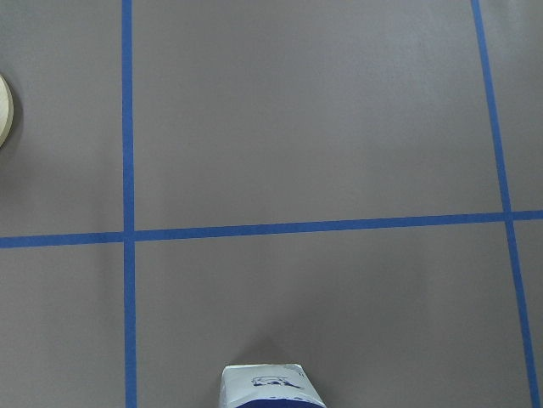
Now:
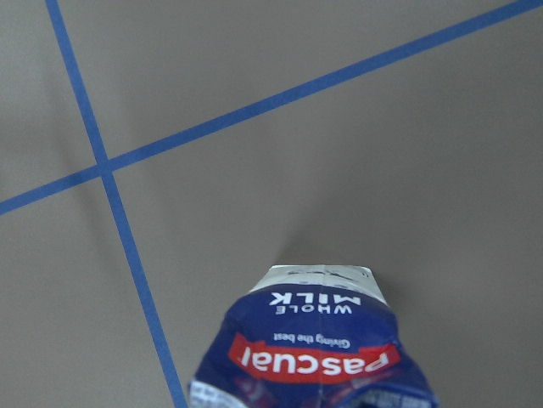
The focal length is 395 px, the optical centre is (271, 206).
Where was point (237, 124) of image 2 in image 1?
[247, 236]
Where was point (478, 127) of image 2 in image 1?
[409, 291]
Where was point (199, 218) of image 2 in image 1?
[196, 300]
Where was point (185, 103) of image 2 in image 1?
[212, 207]
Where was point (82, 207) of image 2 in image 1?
[98, 263]
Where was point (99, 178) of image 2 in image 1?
[122, 243]
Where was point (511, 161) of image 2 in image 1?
[423, 320]
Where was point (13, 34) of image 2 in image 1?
[85, 101]
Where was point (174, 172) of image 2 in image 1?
[187, 257]
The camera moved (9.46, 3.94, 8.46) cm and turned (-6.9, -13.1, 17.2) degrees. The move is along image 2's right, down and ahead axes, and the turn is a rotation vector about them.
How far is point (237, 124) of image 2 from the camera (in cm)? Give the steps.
Same point in image 1: (247, 236)
Lens distortion: small
Without the rotation = (247, 236) rotated by (6.9, 13.1, -17.2) degrees = (340, 181)
Disparity in x = 340 - 237 = 103 px
Pixels from centre = 340 - 271 = 69 px
Depth = (focal length * move right - pixels from centre * move ahead) / disparity = (395 * 9.46 - 69 * 8.46) / 103 = (3736.7 - 583.74) / 103 = 3152.96 / 103 = 30.6 cm
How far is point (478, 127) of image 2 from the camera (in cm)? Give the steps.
Same point in image 1: (409, 291)
Lens distortion: small
Without the rotation = (409, 291) rotated by (6.9, 13.1, -17.2) degrees = (532, 186)
Disparity in y = 186 - 127 = 59 px
Pixels from centre = 186 - 206 = -20 px
Depth = (focal length * move down - pixels from centre * move ahead) / disparity = (395 * 3.94 - (-20) * 8.46) / 59 = (1556.3 - (-169.2)) / 59 = 1725.5 / 59 = 29.2 cm
